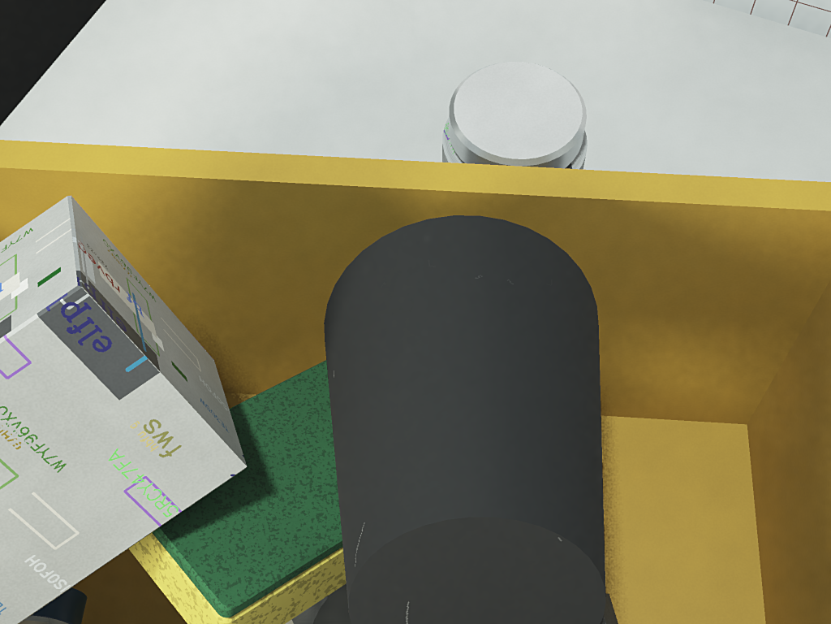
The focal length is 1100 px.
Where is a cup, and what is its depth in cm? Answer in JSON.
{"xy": [467, 428], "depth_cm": 27.4}
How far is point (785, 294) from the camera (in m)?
0.423
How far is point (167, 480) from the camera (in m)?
0.316
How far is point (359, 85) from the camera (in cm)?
63.6
